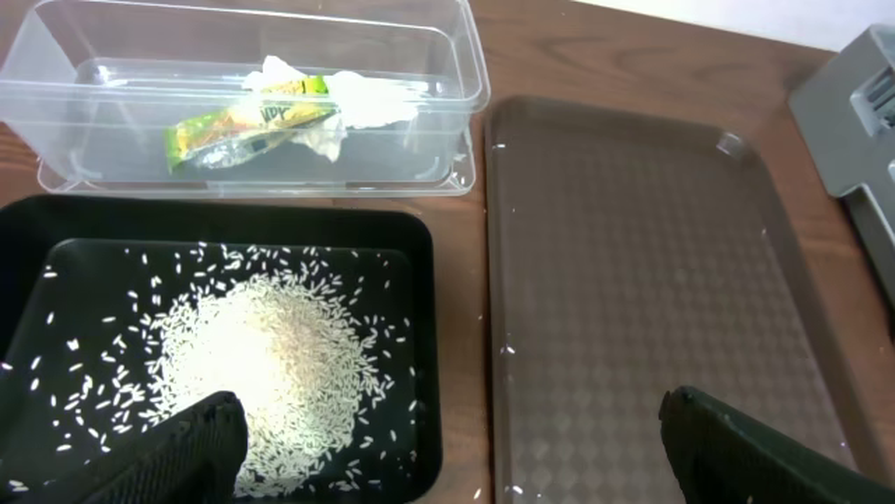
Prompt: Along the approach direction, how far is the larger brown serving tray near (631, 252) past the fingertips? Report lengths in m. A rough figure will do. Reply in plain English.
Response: The fingertips would come level with the larger brown serving tray near (631, 252) after a forward move of 0.29m.

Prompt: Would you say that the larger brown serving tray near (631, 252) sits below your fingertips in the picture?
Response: No.

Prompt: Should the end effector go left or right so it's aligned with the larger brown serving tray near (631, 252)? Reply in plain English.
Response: Relative to my fingers, the larger brown serving tray near (631, 252) is on my right.

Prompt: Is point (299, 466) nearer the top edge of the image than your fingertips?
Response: No.

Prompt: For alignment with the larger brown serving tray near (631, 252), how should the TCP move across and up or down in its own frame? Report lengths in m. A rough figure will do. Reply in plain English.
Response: To center the larger brown serving tray near (631, 252) on the tool axis, the gripper moves 0.16m right and 0.10m down.

